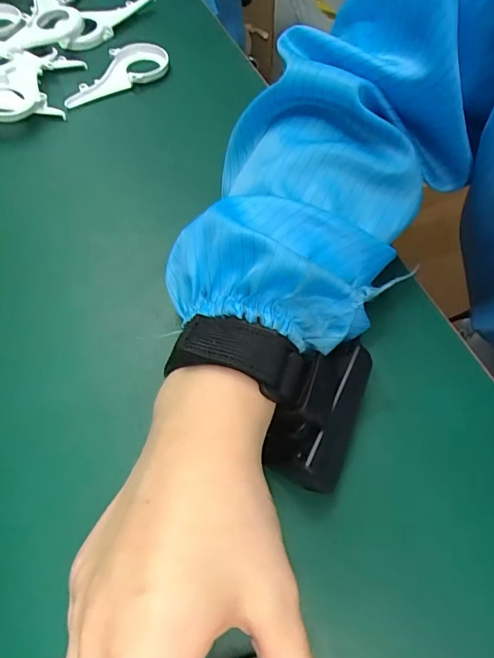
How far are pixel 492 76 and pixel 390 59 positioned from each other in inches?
1.87

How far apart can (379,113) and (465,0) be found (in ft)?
0.18

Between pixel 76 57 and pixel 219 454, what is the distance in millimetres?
377

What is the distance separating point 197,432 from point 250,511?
0.116 ft

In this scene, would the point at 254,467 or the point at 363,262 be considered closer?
the point at 254,467

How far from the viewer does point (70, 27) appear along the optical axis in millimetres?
400

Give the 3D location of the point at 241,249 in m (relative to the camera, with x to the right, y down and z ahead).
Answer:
(-0.003, -0.035, 0.203)

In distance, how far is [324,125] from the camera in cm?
24.5

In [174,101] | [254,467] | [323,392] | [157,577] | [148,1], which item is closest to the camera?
[157,577]

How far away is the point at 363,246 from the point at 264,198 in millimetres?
55

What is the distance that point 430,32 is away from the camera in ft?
0.65

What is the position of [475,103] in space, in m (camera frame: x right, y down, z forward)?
(0.114, -0.113, 0.229)

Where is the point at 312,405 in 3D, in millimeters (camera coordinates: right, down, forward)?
(29, 33, 198)

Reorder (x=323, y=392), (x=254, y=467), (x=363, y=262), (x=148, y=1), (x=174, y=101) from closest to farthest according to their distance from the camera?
(x=254, y=467) → (x=323, y=392) → (x=363, y=262) → (x=174, y=101) → (x=148, y=1)

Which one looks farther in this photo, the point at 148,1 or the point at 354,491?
the point at 148,1

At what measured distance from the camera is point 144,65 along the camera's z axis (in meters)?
0.39

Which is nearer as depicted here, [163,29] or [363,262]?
[363,262]

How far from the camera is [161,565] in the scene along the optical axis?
151 mm

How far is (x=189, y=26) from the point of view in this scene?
0.41 metres

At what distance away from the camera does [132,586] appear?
0.15 meters

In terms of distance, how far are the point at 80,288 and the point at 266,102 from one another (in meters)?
0.32

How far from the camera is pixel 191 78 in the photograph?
15.30 inches

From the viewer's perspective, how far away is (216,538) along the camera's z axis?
16.2 centimetres
